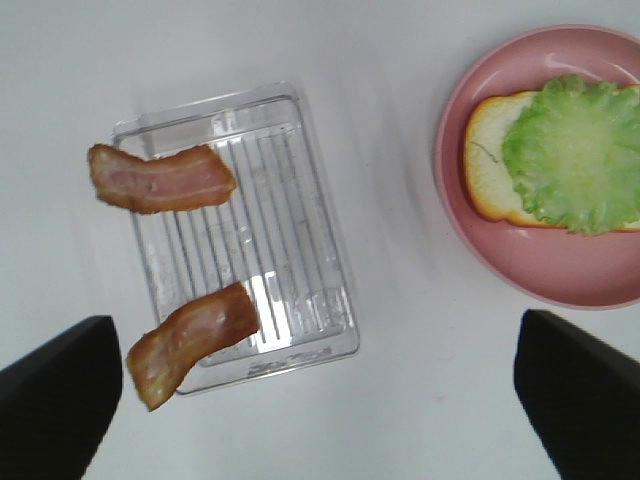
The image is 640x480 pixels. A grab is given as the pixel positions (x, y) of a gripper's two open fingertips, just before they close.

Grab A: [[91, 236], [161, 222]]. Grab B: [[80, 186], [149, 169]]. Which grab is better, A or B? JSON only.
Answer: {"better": "B", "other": "misses"}

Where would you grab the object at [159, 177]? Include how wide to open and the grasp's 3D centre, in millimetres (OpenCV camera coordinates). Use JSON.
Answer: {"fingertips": [[110, 128], [122, 230]], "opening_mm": 70, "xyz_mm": [-135, -26, 331]}

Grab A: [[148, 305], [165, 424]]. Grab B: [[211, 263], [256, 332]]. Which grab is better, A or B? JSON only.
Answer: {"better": "A", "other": "slips"}

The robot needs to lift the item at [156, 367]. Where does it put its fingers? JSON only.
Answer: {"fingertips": [[136, 304], [195, 418]]}

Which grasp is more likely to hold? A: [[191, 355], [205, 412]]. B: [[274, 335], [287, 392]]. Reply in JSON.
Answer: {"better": "B", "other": "off_balance"}

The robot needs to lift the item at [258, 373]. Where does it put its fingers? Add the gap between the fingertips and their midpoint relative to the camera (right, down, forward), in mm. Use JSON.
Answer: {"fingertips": [[272, 343], [278, 387]], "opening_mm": 31, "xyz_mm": [-31, 106, 355]}

